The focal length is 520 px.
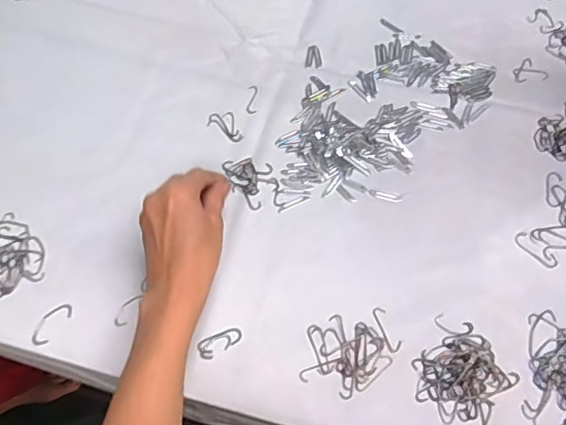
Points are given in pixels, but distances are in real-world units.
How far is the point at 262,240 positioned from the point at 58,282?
192 millimetres

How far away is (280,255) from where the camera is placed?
505 mm

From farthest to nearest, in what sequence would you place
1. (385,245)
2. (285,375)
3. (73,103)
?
(73,103) > (385,245) > (285,375)

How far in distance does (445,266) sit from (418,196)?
79mm

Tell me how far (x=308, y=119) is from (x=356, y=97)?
63 mm

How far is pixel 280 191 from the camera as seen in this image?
1.749 feet

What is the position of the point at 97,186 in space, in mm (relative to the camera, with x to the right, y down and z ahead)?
(-188, -26, 531)

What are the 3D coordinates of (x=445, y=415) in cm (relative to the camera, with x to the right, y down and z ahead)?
(13.7, 17.2, 44.3)

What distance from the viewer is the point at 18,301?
1.551 ft

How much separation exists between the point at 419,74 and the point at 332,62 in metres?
0.103

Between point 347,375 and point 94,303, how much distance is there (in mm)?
235

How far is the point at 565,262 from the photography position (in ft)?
1.674

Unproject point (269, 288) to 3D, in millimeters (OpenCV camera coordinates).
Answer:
(-12, 70, 488)

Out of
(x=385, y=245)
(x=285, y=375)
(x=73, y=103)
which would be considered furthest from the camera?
(x=73, y=103)

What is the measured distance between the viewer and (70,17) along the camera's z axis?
631mm

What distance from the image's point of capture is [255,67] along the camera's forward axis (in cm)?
60.3

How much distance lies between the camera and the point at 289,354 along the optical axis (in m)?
0.460

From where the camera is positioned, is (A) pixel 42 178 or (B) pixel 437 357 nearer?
(B) pixel 437 357

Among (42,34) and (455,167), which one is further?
(42,34)

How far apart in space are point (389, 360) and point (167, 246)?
21.8 centimetres

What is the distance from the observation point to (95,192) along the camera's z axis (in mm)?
527

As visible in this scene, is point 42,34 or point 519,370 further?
point 42,34

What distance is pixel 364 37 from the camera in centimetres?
63.3
